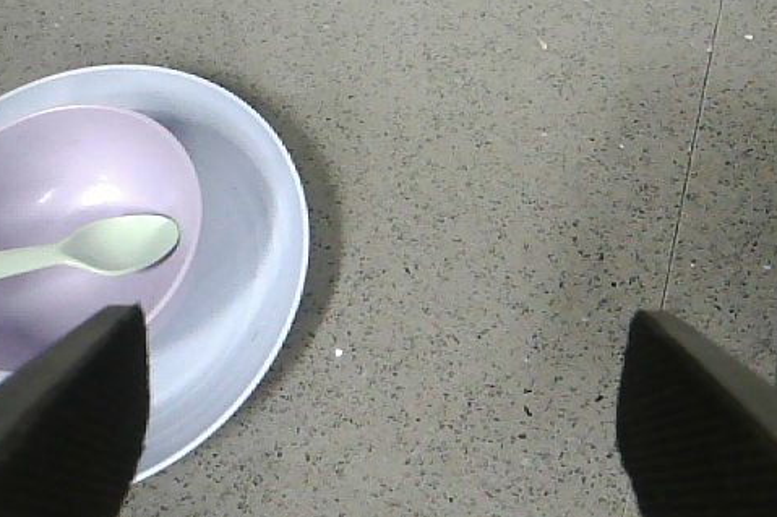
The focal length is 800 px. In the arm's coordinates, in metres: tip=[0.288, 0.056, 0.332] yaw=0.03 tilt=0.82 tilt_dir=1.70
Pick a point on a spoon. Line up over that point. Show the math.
Spoon: pixel (117, 247)
Going straight down, the gripper lands at: (437, 488)
Error right in the picture ≈ -0.161 m
Error up in the picture ≈ 0.113 m
Picture right, in the arm's axes = (cos(yaw), sin(yaw)) = (cos(0.03), sin(0.03)) = (1.000, 0.030)
Picture up, in the arm's axes = (-sin(yaw), cos(yaw)) = (-0.030, 1.000)
Move = error right · picture right + error up · picture up = -0.161 · (1.000, 0.030) + 0.113 · (-0.030, 1.000) = (-0.164, 0.108) m
New position = tip + move = (0.288, 0.056) + (-0.164, 0.108) = (0.124, 0.164) m
Distance to move = √((-0.164)² + 0.108²) = 0.196 m
Lined up before moving (within 0.02 m)? 0.196 ≥ 0.02, so no
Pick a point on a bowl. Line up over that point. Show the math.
Bowl: pixel (62, 167)
Going straight down, the gripper lands at: (437, 488)
Error right in the picture ≈ -0.197 m
Error up in the picture ≈ 0.158 m
Picture right, in the arm's axes = (cos(yaw), sin(yaw)) = (cos(0.03), sin(0.03)) = (1.000, 0.030)
Picture up, in the arm's axes = (-sin(yaw), cos(yaw)) = (-0.030, 1.000)
Move = error right · picture right + error up · picture up = -0.197 · (1.000, 0.030) + 0.158 · (-0.030, 1.000) = (-0.202, 0.152) m
New position = tip + move = (0.288, 0.056) + (-0.202, 0.152) = (0.086, 0.208) m
Distance to move = √((-0.202)² + 0.152²) = 0.253 m
Lined up before moving (within 0.02 m)? 0.253 ≥ 0.02, so no
